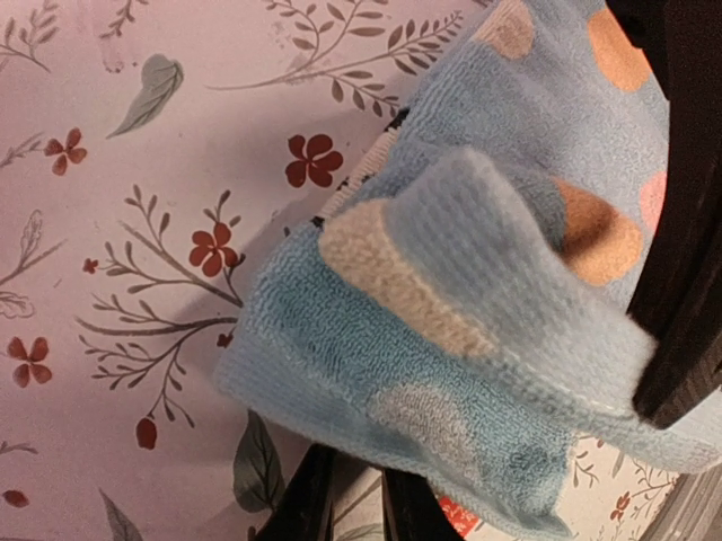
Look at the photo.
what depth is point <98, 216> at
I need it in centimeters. Point <98, 216> appears at a camera distance of 8.0 cm.
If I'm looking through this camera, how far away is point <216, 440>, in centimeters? The depth at point <216, 440> is 8.6 cm.
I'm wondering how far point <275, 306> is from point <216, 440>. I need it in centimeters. The estimated distance from point <275, 306> to point <216, 440> is 4.1 cm.
